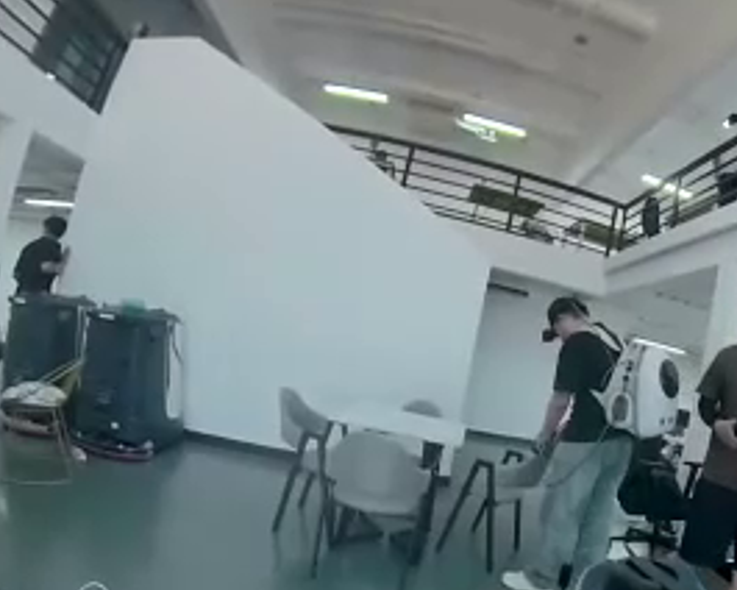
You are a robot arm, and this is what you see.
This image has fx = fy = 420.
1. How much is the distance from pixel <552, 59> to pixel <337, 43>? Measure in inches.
My estimate is 125.5 in.
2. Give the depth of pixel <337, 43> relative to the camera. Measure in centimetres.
Estimated at 650.5 cm.
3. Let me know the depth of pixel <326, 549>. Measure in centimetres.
Depth: 200.4 cm.
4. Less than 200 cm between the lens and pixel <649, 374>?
yes
